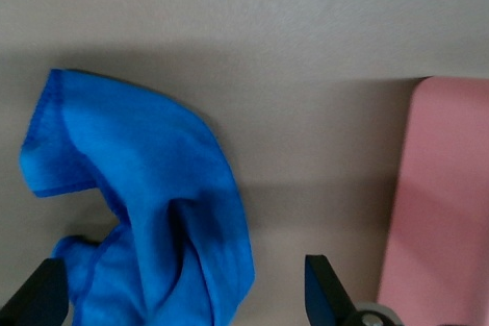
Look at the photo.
Is the opaque pink bin at x=463, y=264 closer to the image's right edge than to its left edge? -> Yes
If the camera turned away from the opaque pink bin at x=463, y=264 by mistake, from which edge of the view would the opaque pink bin at x=463, y=264 leave, right or left? -> Right
If this photo were printed on thin paper and viewed from the printed side, on which side would the cloth at x=158, y=292 be: right or left? -> Left
